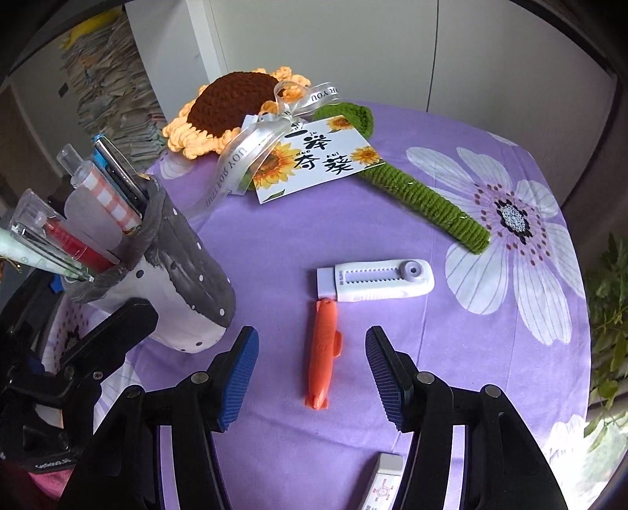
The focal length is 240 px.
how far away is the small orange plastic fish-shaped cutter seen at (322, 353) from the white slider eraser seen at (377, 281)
I'd say 5.6cm.
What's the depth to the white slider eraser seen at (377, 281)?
Roughly 14.7cm.
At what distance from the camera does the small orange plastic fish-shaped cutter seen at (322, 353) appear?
Somewhere near 13.0cm.
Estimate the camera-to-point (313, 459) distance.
Somewhere near 10.8cm.
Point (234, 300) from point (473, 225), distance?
About 18.5cm.
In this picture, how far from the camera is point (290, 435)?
Depth: 11.7cm.
